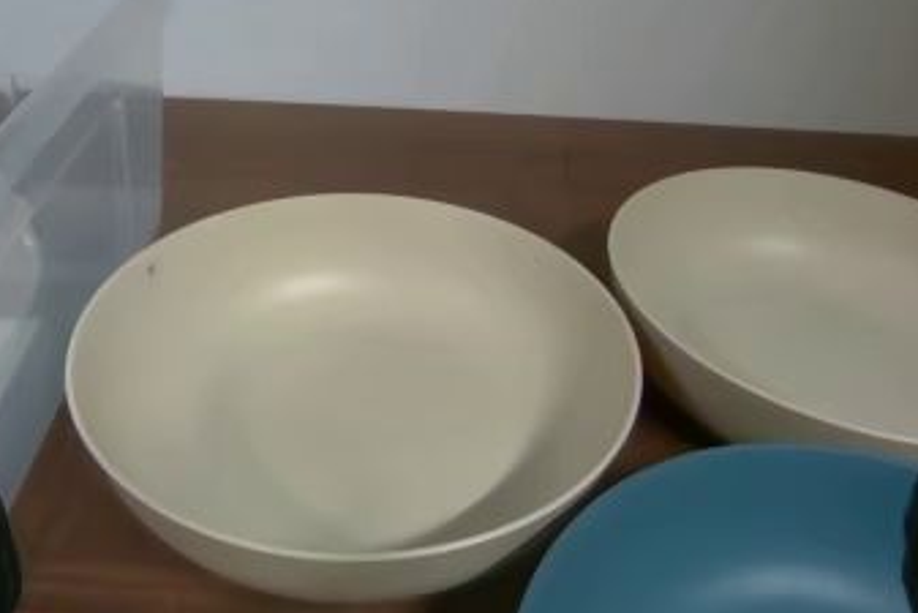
Question: quick check: the white bowl at pixel column 352, row 363 left or right of the tool tip
Answer: Left

Question: quick check: the blue bowl at pixel column 715, row 592 left or right of the tool tip
Answer: Right

Question: Along the approach direction, how far is the blue bowl at pixel column 715, row 592 past the fingertips?
Answer: Approx. 128mm

Question: Along the gripper's pointing direction, how far is the fingertip plane from the white bowl at pixel column 352, row 363?
Answer: Approx. 244mm

